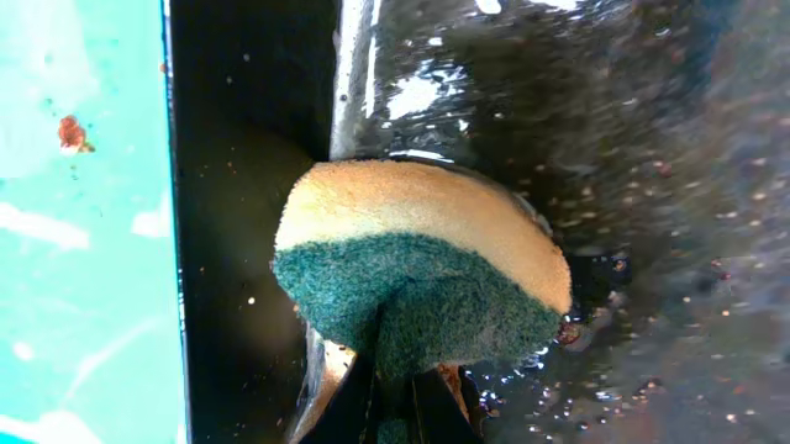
Q1. What's your best estimate of how long the sponge is in inches?
A1. ~2.3 inches

Q2. For a two-finger grasp, how wide is the sponge in inches?
A2. ~1.6 inches

Q3. From the camera, how far is the sponge in inches?
A3. ~3.0 inches

